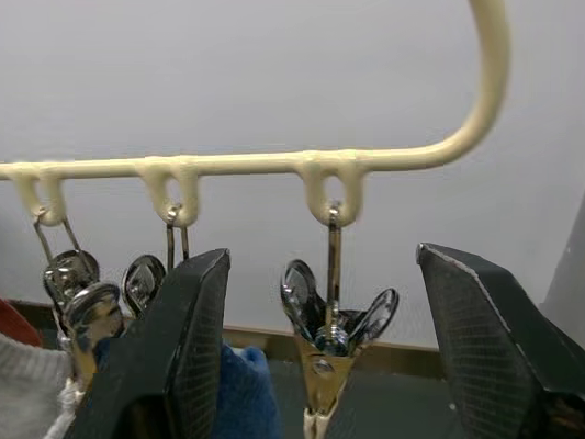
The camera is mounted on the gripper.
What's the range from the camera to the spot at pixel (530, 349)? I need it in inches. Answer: approximately 2.6 inches
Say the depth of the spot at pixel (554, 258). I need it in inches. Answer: approximately 30.9 inches
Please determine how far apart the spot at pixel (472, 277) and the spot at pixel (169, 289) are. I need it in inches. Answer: approximately 2.2 inches
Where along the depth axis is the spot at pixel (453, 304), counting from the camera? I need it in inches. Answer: approximately 3.5 inches
